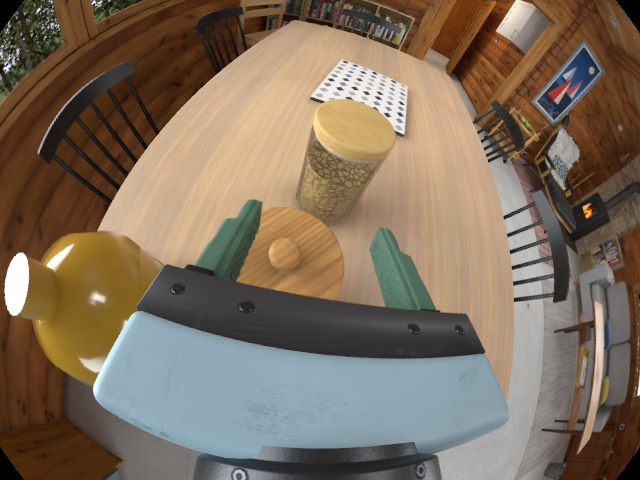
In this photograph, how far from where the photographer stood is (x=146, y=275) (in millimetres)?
152

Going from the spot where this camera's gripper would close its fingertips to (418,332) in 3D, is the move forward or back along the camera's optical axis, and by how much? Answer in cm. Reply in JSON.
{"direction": "back", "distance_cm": 9.0}

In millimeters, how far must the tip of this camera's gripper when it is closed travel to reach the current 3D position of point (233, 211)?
252

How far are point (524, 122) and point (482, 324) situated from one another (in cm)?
308.8

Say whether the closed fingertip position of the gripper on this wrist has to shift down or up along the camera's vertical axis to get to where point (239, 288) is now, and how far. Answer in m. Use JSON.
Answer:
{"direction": "down", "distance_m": 0.023}

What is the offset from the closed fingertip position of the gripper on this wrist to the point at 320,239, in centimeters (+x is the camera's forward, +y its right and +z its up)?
(6.4, 0.1, -0.9)

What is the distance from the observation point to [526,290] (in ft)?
4.78

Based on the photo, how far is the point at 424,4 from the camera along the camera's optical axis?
1.27m

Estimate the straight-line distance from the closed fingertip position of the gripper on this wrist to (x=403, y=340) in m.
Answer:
0.10

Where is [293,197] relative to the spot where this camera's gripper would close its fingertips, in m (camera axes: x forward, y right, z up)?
(0.239, -0.045, 0.065)

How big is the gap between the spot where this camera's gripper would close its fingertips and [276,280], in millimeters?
70

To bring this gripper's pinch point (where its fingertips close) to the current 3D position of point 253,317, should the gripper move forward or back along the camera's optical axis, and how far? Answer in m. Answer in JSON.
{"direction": "back", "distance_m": 0.097}

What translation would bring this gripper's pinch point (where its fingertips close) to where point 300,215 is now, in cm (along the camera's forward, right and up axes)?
(6.9, -1.8, 1.5)

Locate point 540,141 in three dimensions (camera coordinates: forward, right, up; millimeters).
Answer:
(2098, 3353, 1498)

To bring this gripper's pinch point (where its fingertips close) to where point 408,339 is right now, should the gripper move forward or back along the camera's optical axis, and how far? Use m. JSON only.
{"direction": "back", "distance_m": 0.092}

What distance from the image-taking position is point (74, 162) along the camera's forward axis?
58.3 centimetres

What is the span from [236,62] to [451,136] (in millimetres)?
735

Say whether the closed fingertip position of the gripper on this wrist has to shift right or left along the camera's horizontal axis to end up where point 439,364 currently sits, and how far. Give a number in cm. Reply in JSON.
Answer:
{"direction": "right", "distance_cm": 3.5}

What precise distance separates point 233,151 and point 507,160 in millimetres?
3159

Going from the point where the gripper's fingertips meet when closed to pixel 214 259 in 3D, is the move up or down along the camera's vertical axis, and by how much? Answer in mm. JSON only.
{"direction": "down", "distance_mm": 17}
